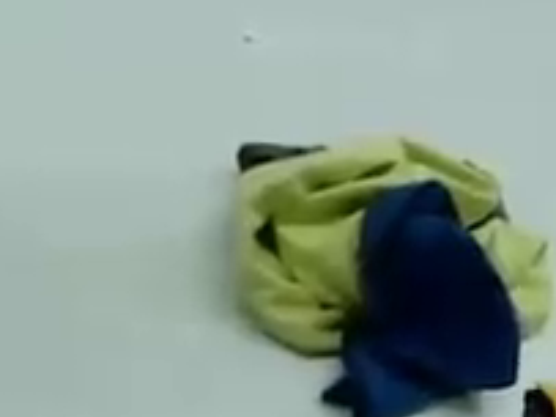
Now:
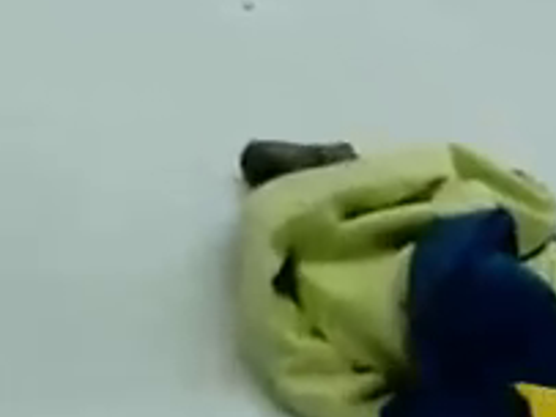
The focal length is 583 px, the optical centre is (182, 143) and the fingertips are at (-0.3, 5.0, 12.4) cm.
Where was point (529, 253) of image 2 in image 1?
[473, 225]
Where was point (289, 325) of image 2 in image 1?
[270, 268]
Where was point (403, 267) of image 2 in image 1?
[356, 226]
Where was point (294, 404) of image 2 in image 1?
[273, 329]
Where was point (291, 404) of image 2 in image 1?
[271, 329]
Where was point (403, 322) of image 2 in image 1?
[357, 268]
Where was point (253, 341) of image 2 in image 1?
[241, 284]
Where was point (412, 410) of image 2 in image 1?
[366, 336]
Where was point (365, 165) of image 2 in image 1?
[329, 153]
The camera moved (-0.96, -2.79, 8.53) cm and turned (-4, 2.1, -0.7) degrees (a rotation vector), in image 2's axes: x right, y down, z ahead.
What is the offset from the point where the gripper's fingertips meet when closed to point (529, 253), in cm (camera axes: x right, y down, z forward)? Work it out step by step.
Same point in image 1: (473, 225)
Lens distortion: too large to triangulate
Depth by eye ~ 27.5 cm
Right of the camera ~ 19.1 cm
Down from the camera ~ 6.1 cm
From the fingertips = (right, down, depth) - fingertips = (19.1, 6.1, 27.5) - (-0.3, 5.0, 12.4) = (19.4, 1.1, 15.1) cm
Would closing now pinch that exact spot? no
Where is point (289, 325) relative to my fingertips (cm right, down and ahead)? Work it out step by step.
Same point in image 1: (270, 268)
Lens distortion: small
With the camera's turn undone = (270, 268) rotated by (4, -2.1, 0.7) degrees = (246, 226)
Shift in y = 226 - 325 = -99 px
Pixels from centre = 226 - 143 = 83 px
Depth = (focal length * move down - pixels from centre * move ahead) / shift = (583 * (-2.79) - 83 * 8.53) / (-99) = (-1626.57 - 707.99) / (-99) = -2334.56 / (-99) = 23.6 cm
Right of the camera ~ 4.5 cm
Down from the camera ~ 7.7 cm
From the fingertips = (right, down, depth) - fingertips = (4.5, 7.7, 23.6) - (-0.3, 5.0, 12.4) = (4.8, 2.7, 11.2) cm
Would closing now pinch that exact spot? no
